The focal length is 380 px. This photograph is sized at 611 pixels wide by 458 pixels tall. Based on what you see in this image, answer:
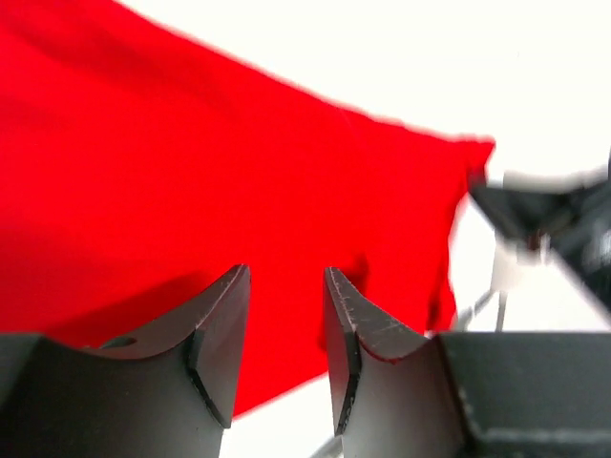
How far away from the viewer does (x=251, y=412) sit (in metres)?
0.228

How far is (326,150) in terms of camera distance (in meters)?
0.239

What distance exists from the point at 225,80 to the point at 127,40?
4.7 cm

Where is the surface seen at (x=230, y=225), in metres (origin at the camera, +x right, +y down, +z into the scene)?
(-0.035, -0.004, 0.193)

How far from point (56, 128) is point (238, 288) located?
0.277 feet

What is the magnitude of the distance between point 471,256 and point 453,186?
0.188 meters

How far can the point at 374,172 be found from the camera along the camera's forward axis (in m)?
0.284

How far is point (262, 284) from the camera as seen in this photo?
21.6cm

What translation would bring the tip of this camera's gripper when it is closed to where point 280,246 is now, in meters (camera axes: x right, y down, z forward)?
(-0.005, -0.008, 0.074)

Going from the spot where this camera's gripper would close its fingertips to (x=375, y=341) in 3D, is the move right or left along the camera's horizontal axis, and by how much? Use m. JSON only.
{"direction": "right", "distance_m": 0.021}

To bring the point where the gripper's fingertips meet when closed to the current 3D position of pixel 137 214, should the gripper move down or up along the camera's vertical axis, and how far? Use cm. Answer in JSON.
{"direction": "up", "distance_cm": 2.4}

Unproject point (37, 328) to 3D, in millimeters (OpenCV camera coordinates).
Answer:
(-94, 35, 134)

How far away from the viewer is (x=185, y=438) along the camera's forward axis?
0.240 ft

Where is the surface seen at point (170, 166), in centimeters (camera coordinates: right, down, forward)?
(-5.6, -2.9, 16.3)

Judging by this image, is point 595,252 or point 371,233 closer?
point 371,233

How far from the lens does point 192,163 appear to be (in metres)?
0.171

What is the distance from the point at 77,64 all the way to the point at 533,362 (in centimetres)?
15.6

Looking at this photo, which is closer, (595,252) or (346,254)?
(346,254)

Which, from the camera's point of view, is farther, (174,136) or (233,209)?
(233,209)

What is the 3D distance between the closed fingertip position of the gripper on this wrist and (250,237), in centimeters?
6.0

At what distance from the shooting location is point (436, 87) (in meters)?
0.359

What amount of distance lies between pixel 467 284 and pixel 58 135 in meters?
0.532

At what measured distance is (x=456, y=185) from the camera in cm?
38.3

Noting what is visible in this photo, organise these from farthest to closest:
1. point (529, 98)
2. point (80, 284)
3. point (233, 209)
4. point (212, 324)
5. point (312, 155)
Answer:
point (529, 98) → point (312, 155) → point (233, 209) → point (80, 284) → point (212, 324)

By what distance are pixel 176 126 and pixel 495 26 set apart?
1.540 feet

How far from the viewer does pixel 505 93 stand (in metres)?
0.538

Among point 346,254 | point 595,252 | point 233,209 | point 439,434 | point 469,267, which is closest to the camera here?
point 439,434
